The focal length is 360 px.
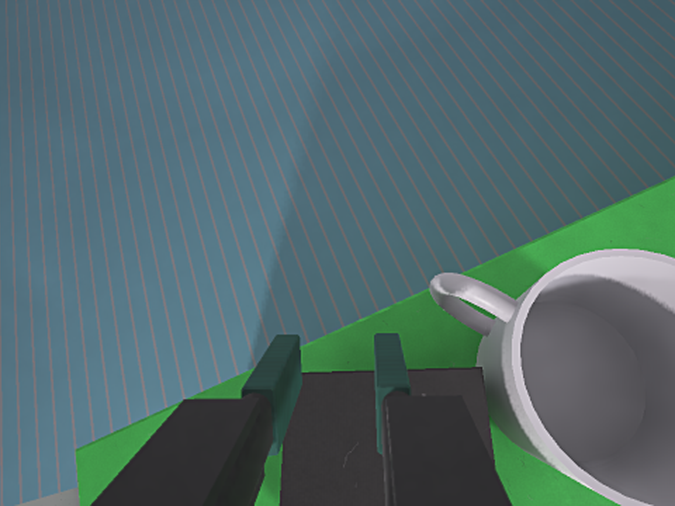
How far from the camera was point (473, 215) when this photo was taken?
3.032 feet

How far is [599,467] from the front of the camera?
154mm

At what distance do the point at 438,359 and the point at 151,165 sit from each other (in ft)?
4.097

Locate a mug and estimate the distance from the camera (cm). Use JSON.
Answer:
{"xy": [636, 378], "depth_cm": 17.4}

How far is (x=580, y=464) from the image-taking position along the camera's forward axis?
162mm

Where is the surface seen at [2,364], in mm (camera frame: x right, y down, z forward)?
(-904, 303, 1051)

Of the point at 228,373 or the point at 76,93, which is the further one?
the point at 76,93

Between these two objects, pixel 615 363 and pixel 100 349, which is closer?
pixel 615 363

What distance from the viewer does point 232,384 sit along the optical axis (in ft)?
0.726

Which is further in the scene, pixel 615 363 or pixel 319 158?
pixel 319 158

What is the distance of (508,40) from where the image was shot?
1108 mm

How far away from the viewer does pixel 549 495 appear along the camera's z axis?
169 mm

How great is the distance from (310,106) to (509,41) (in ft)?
2.208

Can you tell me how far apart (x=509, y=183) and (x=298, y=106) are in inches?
27.58

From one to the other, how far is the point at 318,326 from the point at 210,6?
135.2cm

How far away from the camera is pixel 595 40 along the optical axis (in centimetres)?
104.2

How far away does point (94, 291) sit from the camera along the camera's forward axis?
3.532ft

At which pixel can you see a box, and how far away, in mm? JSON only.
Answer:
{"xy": [346, 433], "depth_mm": 134}

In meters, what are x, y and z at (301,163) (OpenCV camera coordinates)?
(-0.103, -0.271, 1.094)
